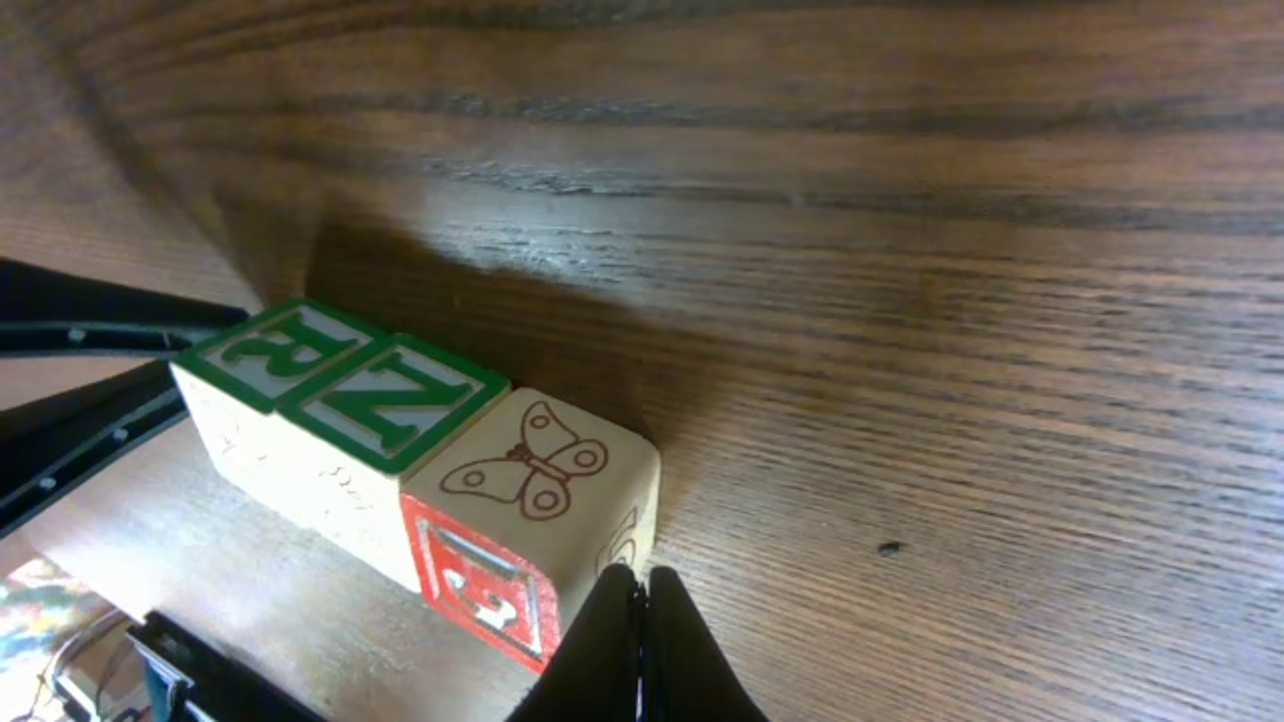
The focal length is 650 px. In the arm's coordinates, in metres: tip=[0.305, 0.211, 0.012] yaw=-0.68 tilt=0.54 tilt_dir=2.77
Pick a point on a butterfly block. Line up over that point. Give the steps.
Butterfly block: pixel (528, 508)
Going straight down, the gripper lands at: (700, 502)
Error right in the picture ≈ -0.018 m
Error up in the picture ≈ 0.008 m
Picture right, in the arm's axes = (cos(yaw), sin(yaw)) = (cos(-0.68), sin(-0.68)) = (0.778, -0.629)
Picture up, in the arm's axes = (-sin(yaw), cos(yaw)) = (0.629, 0.778)
Move = error right × picture right + error up × picture up = -0.018 × (0.778, -0.629) + 0.008 × (0.629, 0.778) = (-0.009, 0.018) m
Target = tip + move = (0.305, 0.211) + (-0.009, 0.018) = (0.296, 0.229) m
Length of the move = √((-0.009)² + 0.018²) = 0.02012 m
Already lined up (within 0.02 m)? 0.02012 ≥ 0.02, so no
